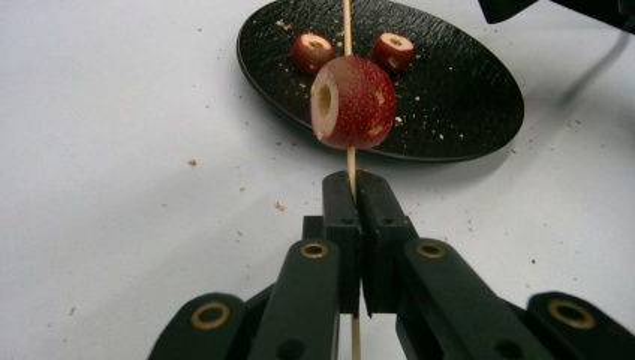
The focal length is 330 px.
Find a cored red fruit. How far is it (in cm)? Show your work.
Position in the image: (354, 99)
Edges: (353, 56), (353, 146)
Span in pixels = 146 - 56 = 90 px
Actual span ≈ 2.4 cm
Depth = focal length · actual span / span in pixels = 330 · 2.4 / 90 = 8.8 cm
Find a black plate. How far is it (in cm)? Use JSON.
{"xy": [459, 98], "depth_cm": 23.9}
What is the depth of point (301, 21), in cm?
26.8
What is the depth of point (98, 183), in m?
0.159
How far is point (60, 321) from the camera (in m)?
0.119
